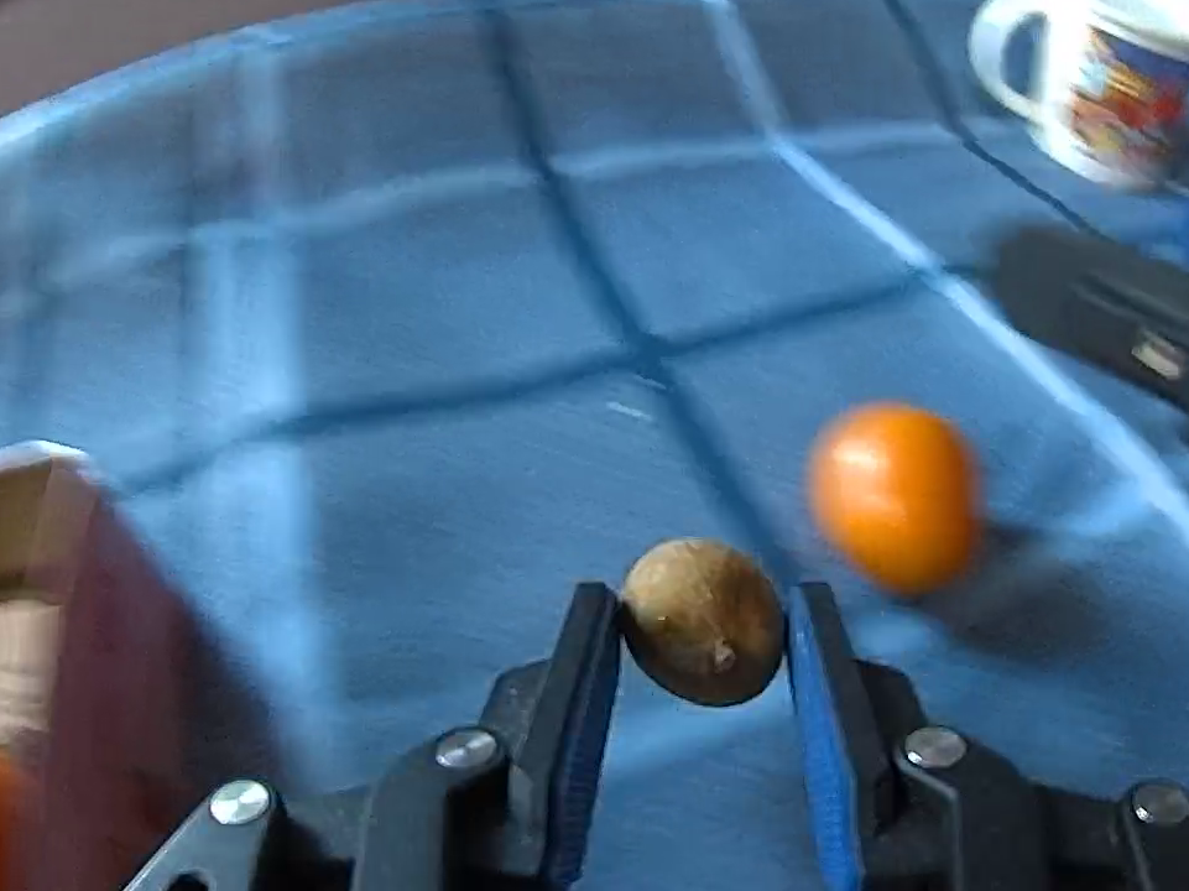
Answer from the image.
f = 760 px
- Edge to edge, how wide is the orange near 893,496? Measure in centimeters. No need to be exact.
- I'd say 4 centimeters.
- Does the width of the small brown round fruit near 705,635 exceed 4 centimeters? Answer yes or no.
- no
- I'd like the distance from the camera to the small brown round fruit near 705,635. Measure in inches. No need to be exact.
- 4 inches or so.
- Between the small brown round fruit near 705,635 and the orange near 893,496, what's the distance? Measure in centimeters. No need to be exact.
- ~5 centimeters
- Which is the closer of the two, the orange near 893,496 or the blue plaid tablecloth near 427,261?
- The orange, I think.
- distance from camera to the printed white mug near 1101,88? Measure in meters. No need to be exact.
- 0.29 meters, roughly.
